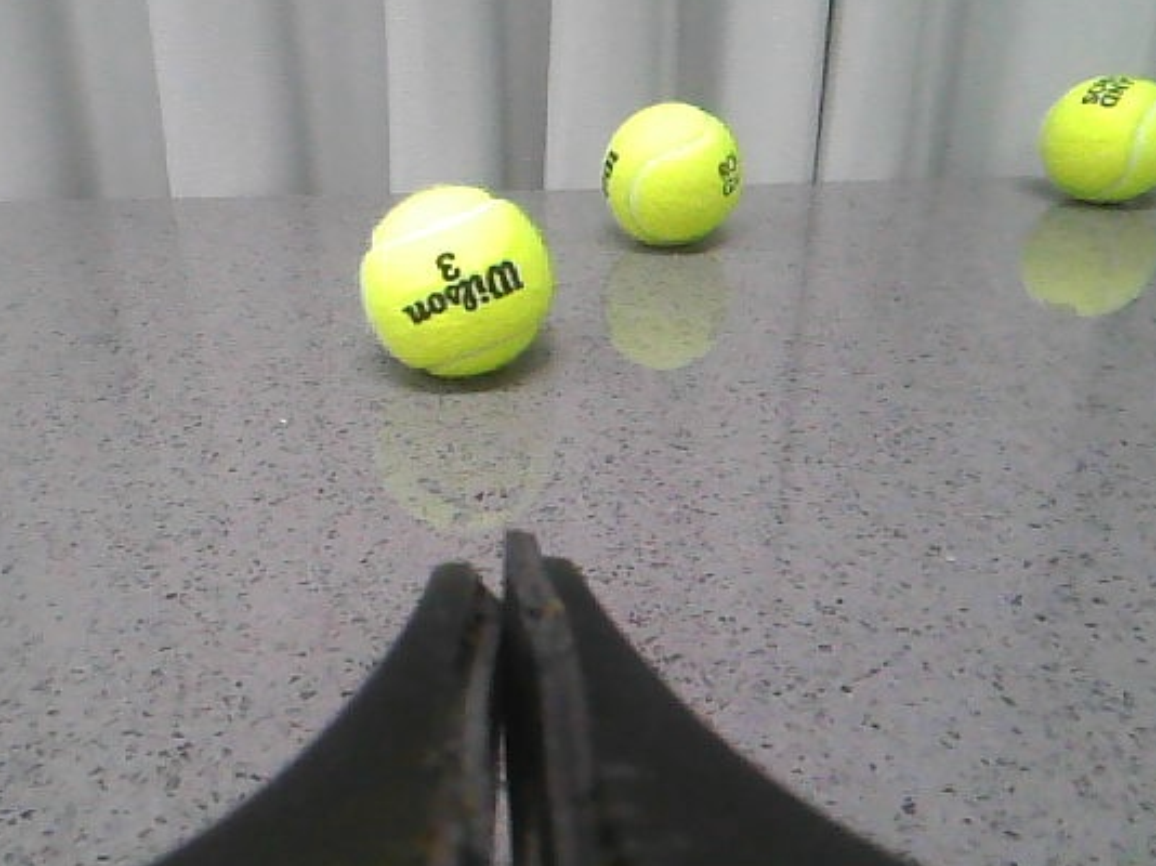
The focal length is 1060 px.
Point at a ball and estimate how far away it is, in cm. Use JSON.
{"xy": [455, 265], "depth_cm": 36.7}
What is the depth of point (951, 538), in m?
0.286
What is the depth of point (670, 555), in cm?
28.5
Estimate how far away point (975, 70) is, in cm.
65.1
